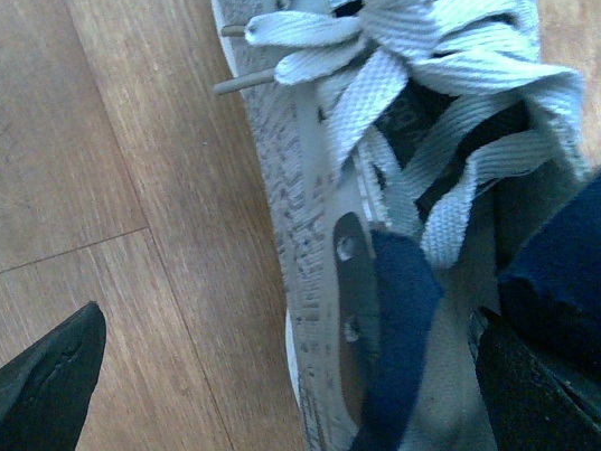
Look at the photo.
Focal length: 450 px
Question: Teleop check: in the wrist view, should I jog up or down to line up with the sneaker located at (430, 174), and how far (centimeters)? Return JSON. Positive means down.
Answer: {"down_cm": -3.3}

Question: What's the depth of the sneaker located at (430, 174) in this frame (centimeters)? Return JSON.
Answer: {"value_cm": 8.9}

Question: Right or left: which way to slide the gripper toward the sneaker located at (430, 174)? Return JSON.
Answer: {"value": "right"}

